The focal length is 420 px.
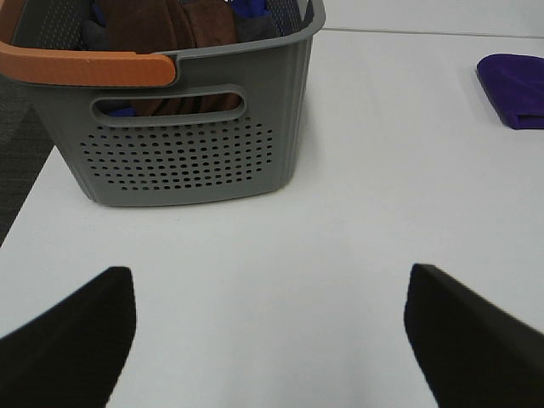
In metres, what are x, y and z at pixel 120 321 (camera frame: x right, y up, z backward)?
(-0.039, -0.035, -0.108)

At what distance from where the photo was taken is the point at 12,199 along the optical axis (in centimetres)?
144.2

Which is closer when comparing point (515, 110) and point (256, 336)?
point (256, 336)

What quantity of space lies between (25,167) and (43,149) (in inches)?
3.94

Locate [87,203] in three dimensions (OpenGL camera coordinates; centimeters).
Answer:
(-19.4, -1.9, -45.0)

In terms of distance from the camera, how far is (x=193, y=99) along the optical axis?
40.4 cm

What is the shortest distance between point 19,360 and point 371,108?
542 mm

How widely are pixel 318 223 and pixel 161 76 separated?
0.734ft

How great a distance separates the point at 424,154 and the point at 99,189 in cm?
37.1

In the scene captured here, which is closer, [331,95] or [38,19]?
[38,19]

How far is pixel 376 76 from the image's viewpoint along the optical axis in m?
0.613

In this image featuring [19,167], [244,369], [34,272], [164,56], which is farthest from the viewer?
[19,167]

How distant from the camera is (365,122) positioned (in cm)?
54.7

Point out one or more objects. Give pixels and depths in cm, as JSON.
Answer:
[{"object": "orange handle", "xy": [86, 69], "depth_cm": 29.4}, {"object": "grey basket", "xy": [188, 127], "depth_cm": 35.3}]

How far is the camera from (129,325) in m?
0.116

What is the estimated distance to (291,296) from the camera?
0.386m

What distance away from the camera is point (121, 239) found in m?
0.422

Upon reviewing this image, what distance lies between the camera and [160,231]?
16.89 inches
